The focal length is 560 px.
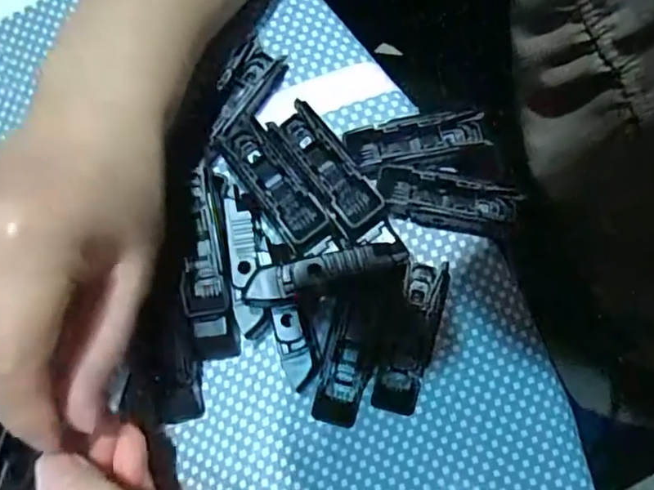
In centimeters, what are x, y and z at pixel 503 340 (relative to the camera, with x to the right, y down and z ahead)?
(7.8, 4.2, 24.6)

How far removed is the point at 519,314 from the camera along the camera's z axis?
0.813 feet

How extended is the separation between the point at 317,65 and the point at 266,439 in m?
0.18

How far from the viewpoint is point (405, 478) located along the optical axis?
24.2 centimetres

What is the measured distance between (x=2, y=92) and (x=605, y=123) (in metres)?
0.30

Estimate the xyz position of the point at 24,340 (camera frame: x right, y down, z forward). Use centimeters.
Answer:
(-8.5, 2.7, 16.4)

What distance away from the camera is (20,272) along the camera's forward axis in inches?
6.43

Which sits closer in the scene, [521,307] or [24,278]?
[24,278]

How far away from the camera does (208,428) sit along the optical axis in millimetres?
255

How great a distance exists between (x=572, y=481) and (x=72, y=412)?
0.653 ft

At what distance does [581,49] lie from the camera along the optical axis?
248 mm

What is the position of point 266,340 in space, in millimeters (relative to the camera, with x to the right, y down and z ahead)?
(-27, 44, 258)

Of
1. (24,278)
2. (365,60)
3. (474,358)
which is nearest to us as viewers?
(24,278)

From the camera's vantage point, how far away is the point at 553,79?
26.8 cm

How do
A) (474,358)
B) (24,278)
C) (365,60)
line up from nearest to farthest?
(24,278) < (474,358) < (365,60)

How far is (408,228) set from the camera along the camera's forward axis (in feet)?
0.85

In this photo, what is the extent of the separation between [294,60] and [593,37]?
0.14 m

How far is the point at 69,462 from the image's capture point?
194 millimetres

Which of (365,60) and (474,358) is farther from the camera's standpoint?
(365,60)

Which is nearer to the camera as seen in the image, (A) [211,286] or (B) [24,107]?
(A) [211,286]

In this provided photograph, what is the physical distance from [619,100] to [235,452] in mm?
235

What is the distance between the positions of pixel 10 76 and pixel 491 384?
11.00 inches

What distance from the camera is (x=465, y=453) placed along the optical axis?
0.24 meters
